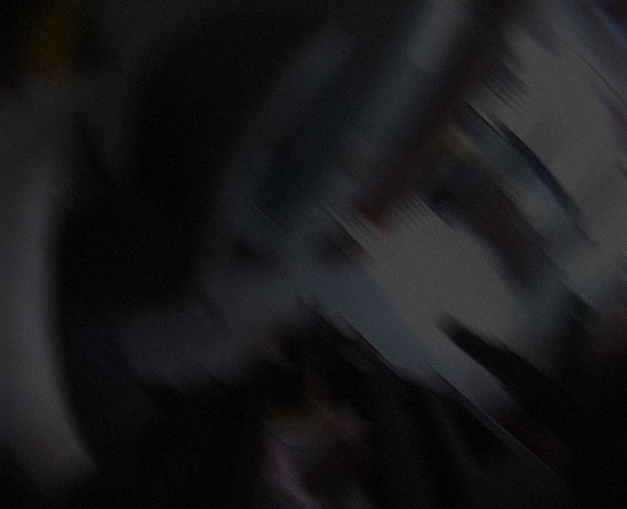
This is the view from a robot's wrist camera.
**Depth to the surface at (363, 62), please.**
approx. 57.0 centimetres

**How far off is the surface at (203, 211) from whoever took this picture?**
approx. 24.2 centimetres

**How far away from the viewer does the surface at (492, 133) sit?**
approx. 154.2 centimetres

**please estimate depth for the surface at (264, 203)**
approx. 90.4 centimetres

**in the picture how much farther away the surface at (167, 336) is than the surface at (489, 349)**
approx. 52.5 centimetres

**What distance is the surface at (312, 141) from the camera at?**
approx. 86.0 centimetres

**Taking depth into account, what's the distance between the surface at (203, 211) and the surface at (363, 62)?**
approx. 69.4 centimetres

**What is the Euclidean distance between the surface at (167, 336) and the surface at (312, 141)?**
approx. 88.3 centimetres

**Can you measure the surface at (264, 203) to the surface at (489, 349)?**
approx. 86.9 centimetres

